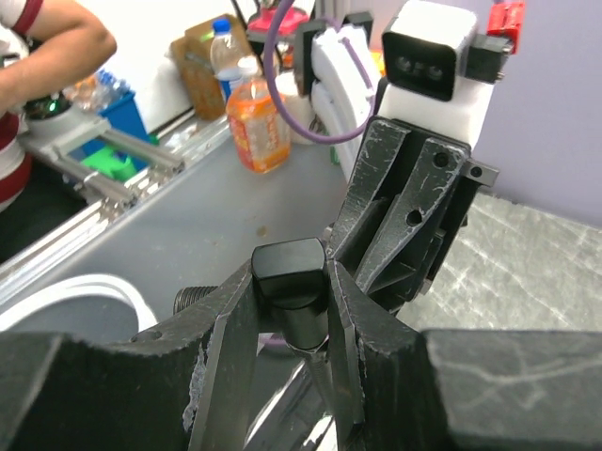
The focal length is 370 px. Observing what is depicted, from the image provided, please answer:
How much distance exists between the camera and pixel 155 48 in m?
2.23

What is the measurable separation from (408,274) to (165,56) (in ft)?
8.33

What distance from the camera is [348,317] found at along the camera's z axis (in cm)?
8.9

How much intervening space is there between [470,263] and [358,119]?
0.965 ft

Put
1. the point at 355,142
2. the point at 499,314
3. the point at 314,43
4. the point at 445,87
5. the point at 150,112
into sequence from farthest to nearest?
1. the point at 150,112
2. the point at 499,314
3. the point at 314,43
4. the point at 355,142
5. the point at 445,87

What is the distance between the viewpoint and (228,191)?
2.295 feet

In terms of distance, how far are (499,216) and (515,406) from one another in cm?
64.5

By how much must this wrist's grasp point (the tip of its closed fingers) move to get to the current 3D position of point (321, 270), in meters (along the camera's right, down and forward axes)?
(0.010, -0.004, -0.030)

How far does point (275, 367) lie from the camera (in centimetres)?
44.9

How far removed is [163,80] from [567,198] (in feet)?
7.84

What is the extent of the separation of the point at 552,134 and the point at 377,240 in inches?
20.43

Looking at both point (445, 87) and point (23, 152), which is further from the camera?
point (23, 152)

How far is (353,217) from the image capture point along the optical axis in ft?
0.65

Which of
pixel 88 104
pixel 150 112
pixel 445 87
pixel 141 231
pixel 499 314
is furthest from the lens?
pixel 150 112

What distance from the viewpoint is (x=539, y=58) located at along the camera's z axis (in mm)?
506

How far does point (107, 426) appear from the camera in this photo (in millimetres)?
42

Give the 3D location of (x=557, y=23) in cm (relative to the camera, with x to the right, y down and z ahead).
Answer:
(32.2, -26.0, 47.3)

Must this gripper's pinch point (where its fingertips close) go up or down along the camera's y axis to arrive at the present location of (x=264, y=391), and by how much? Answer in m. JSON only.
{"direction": "down", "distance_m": 0.177}

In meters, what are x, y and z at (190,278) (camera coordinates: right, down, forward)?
(-0.178, 0.083, 0.559)

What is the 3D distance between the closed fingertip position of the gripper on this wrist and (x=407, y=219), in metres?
0.07

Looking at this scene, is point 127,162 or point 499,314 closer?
point 499,314

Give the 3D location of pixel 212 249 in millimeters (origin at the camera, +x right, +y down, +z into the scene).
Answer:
(-155, 42, 597)

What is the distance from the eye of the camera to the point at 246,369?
0.11 meters

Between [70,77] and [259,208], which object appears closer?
[259,208]

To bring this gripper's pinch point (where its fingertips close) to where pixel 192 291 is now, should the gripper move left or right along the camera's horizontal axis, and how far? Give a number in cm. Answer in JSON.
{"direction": "left", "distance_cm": 4.3}

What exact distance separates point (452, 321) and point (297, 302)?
0.41 metres

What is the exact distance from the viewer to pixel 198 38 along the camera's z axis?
7.152ft
